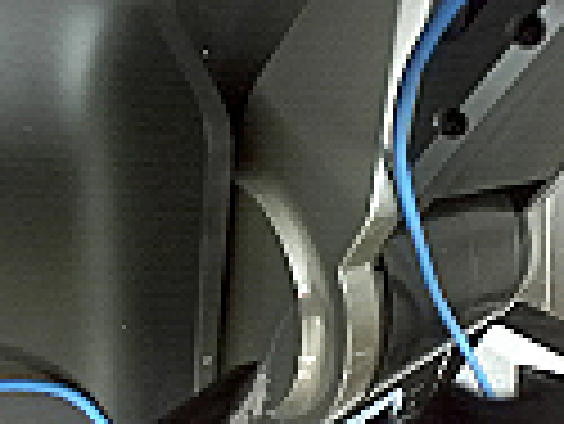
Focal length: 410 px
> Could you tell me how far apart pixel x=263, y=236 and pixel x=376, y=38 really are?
About 0.074 m.
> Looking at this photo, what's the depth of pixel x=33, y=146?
About 0.148 m.
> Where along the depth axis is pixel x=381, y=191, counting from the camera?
About 0.118 m.
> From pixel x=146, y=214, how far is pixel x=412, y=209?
About 0.101 m.
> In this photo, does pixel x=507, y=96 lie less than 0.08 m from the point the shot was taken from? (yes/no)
No.
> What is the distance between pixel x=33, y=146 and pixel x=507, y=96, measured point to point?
About 0.155 m.
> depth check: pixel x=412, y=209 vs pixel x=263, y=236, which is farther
Pixel x=263, y=236.
